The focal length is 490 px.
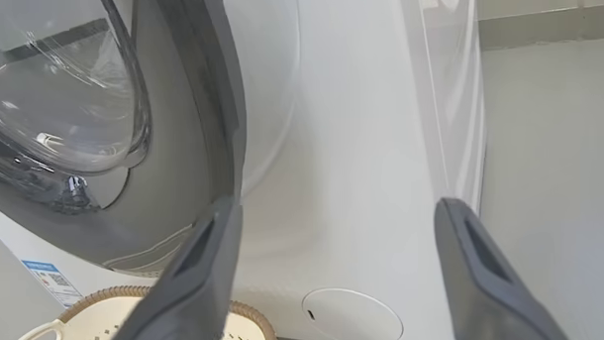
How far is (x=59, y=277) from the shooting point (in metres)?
0.64

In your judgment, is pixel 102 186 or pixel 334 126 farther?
pixel 102 186

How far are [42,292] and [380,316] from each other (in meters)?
0.57

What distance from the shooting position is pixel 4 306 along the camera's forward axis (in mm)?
774

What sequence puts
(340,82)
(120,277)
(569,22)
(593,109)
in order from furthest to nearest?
(569,22)
(593,109)
(120,277)
(340,82)

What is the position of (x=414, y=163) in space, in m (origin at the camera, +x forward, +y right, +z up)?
(0.324, 0.077, 0.004)

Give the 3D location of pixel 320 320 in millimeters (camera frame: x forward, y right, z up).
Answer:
(489, 20, -149)

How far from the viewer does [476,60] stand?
1.907ft

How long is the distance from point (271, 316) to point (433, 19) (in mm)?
341

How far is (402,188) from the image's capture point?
0.34 m

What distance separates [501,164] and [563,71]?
0.868 ft

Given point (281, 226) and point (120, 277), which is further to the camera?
point (120, 277)

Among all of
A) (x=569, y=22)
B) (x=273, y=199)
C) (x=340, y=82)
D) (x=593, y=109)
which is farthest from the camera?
(x=569, y=22)

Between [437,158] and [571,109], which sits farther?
[571,109]

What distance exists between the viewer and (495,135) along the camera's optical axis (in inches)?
28.58

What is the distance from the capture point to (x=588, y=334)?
0.46 metres

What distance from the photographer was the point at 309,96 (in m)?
0.32

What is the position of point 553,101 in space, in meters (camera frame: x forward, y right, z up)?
(0.744, 0.403, 0.108)

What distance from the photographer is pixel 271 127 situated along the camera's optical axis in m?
0.36

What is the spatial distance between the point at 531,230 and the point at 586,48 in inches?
18.47

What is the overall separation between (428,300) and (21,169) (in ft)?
1.25

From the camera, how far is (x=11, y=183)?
45.3 centimetres

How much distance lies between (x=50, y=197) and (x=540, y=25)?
82.9cm
